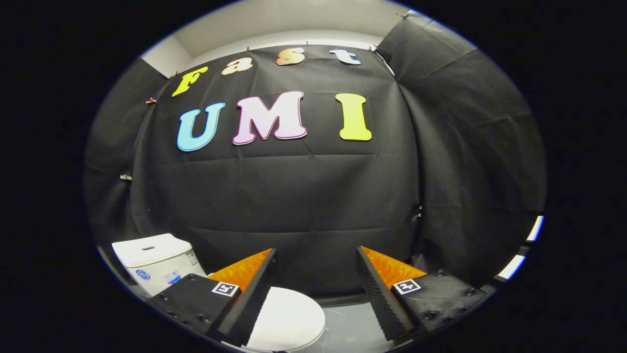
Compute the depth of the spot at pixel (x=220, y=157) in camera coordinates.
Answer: 0.661 metres from the camera.
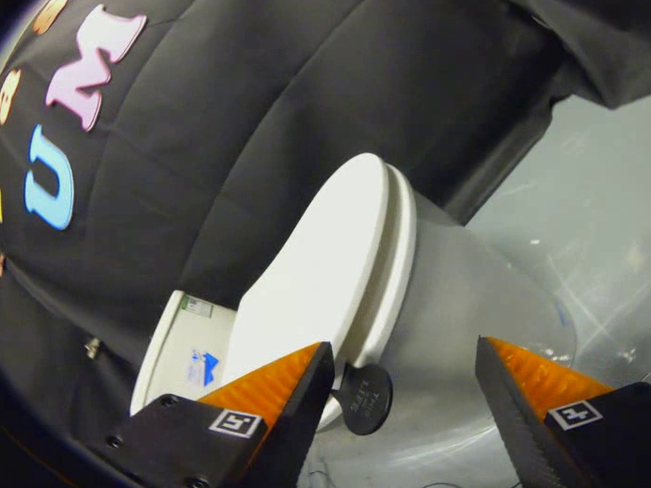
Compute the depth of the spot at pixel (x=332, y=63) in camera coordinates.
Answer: 0.549 metres from the camera.
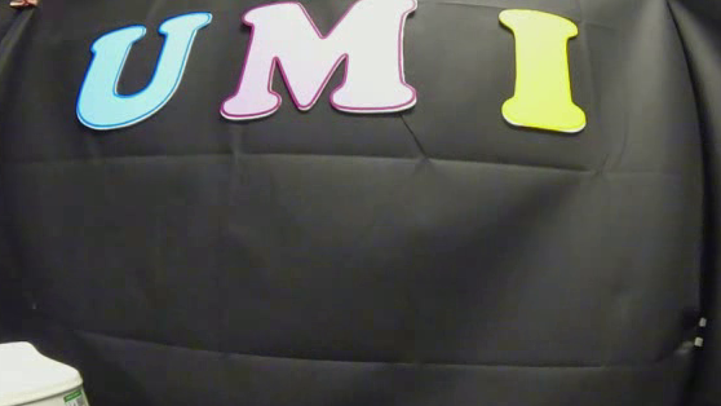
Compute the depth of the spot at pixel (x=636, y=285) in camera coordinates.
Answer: 0.608 metres from the camera.
